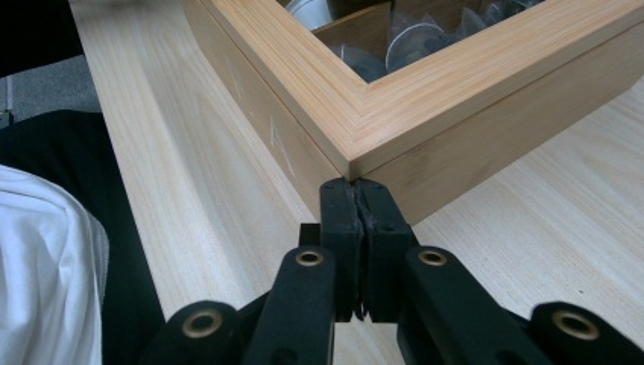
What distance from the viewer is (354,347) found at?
0.480ft

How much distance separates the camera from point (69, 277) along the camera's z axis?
23.4 centimetres

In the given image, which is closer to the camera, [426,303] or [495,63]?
[426,303]

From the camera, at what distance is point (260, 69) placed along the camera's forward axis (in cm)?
13.3

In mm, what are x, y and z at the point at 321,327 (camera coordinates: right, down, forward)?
(0, 23, 53)

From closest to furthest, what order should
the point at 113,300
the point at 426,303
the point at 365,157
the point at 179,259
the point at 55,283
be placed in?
the point at 426,303 < the point at 365,157 < the point at 179,259 < the point at 55,283 < the point at 113,300

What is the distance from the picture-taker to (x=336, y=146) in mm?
100

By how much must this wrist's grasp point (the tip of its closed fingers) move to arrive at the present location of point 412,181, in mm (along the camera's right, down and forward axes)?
(27, -7, 17)

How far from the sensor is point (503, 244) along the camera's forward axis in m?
0.168

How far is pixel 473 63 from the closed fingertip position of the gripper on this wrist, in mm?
67

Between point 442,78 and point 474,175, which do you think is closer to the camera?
point 442,78

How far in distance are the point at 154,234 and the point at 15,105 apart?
1601mm

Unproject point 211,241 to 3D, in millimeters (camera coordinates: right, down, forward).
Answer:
(-60, 32, 179)

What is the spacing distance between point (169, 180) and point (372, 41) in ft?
0.475

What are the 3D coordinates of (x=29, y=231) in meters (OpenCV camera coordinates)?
(-0.212, 0.036, 0.237)

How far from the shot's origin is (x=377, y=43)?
0.175 m

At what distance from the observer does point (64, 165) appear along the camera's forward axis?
11.84 inches

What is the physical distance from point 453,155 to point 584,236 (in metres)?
0.093

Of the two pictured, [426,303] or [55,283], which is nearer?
[426,303]

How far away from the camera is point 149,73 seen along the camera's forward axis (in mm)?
265

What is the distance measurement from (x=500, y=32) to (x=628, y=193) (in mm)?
128

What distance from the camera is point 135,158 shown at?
21.6 cm

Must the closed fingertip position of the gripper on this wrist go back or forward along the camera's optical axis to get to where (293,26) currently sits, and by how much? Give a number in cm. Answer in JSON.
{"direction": "forward", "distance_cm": 1.9}

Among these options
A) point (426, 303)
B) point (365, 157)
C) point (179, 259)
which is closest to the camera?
point (426, 303)

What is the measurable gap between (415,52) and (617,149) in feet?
0.467

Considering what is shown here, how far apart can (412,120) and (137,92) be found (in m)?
0.233

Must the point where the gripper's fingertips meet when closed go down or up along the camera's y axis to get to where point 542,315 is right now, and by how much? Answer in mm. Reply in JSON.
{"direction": "down", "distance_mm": 16}
